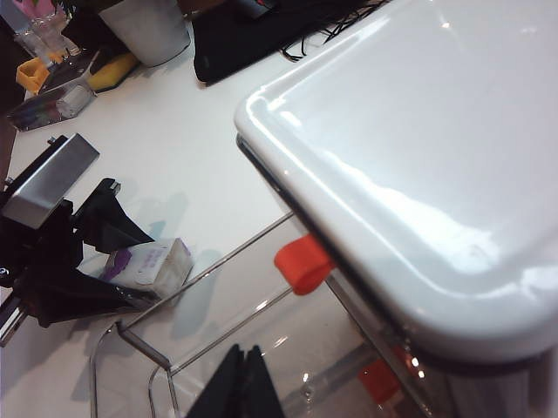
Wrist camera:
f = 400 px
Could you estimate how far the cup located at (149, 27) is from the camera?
About 75.8 centimetres
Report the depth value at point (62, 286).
About 29.9 centimetres
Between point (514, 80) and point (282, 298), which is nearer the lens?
Point (514, 80)
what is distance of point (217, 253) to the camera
About 34.5 centimetres
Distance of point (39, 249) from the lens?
About 30.9 centimetres
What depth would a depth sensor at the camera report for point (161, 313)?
About 32.1 centimetres
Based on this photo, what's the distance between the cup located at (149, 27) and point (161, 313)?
About 63.2 centimetres
